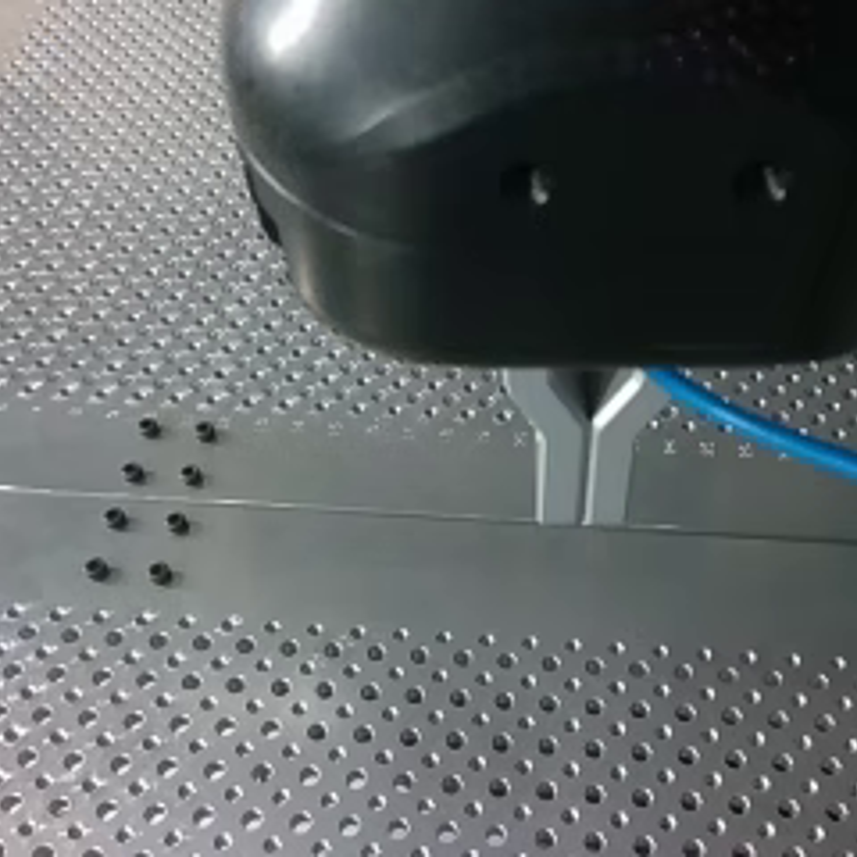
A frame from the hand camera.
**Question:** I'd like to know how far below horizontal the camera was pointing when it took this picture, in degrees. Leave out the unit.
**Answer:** 49

